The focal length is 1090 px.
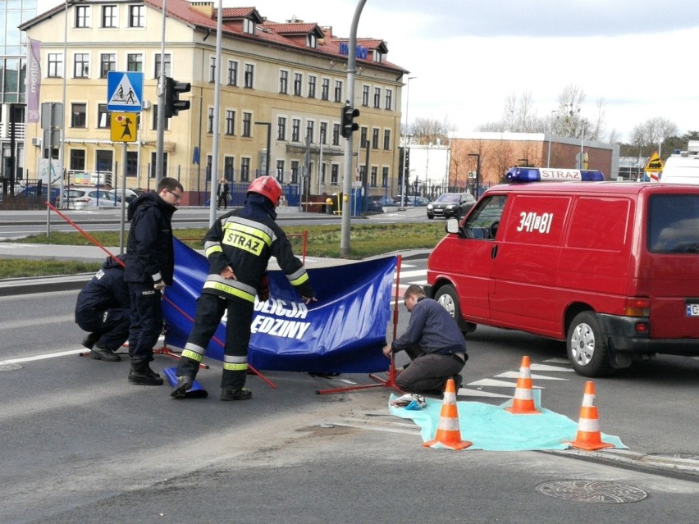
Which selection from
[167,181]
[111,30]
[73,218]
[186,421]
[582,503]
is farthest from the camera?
[111,30]

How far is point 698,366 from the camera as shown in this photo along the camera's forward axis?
1248cm

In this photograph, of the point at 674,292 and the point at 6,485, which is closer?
the point at 6,485

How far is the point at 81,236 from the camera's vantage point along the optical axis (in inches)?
1125

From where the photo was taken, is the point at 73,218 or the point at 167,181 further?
the point at 73,218

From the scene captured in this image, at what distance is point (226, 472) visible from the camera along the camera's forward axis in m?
6.86

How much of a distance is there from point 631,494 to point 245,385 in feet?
14.5

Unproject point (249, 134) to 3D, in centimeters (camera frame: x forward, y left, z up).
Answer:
(7712, 703, 897)

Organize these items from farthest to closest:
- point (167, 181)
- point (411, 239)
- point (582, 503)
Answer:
point (411, 239)
point (167, 181)
point (582, 503)

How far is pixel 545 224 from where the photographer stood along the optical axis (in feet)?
39.6

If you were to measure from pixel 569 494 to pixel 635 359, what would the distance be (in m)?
5.28

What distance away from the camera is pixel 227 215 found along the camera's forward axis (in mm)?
9609

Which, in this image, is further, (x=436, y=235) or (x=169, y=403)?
(x=436, y=235)

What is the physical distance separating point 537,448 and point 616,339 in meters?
3.39

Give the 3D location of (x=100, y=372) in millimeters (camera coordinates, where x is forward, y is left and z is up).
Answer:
(10500, 2392, -1064)

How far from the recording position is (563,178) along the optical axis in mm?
14281

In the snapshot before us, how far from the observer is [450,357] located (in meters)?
9.74

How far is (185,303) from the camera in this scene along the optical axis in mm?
11172

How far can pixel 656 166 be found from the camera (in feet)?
123

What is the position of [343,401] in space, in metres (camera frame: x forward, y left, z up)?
(9.60, 0.05, -1.23)

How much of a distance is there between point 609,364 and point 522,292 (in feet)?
5.06

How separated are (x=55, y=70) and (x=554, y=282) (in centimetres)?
6782

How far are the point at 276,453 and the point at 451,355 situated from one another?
2712 mm
